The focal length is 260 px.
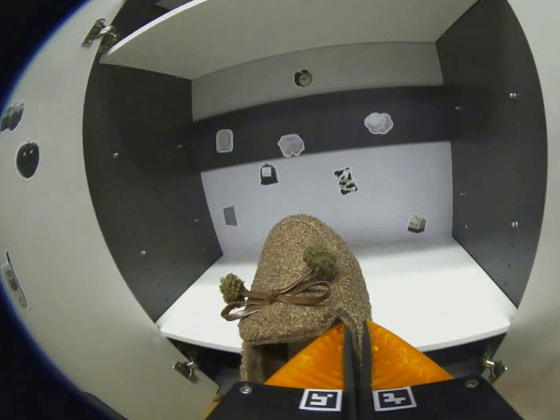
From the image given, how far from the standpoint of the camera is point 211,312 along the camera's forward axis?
1.175 feet

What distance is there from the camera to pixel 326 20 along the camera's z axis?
0.879 ft

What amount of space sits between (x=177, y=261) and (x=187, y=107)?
0.346 meters

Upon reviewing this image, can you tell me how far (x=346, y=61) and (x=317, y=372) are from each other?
50.8 cm

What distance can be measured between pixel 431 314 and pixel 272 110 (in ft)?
1.573

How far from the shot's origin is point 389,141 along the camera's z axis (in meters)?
0.417

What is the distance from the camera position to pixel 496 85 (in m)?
0.174

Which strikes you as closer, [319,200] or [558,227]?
[558,227]

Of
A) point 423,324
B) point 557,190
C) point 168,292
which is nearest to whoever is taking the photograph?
point 557,190

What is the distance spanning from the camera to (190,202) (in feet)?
1.624

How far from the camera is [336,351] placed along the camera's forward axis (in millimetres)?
101

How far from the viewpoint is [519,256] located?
18.1cm

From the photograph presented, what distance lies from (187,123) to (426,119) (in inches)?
18.97

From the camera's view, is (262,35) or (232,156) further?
(232,156)

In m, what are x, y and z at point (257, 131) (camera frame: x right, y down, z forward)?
(-0.052, -0.177, 0.489)

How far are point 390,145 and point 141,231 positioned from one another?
18.43 inches

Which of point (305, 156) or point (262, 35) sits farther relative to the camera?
point (305, 156)

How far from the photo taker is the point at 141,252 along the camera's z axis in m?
0.350

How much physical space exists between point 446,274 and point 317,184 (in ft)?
1.004

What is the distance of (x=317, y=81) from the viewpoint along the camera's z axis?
41.9 centimetres

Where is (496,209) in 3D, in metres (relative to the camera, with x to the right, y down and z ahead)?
(0.276, 0.001, 0.235)

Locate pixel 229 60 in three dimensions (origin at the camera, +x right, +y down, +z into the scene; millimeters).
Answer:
(-125, -326, 411)

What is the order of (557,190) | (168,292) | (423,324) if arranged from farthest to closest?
(168,292) > (423,324) > (557,190)
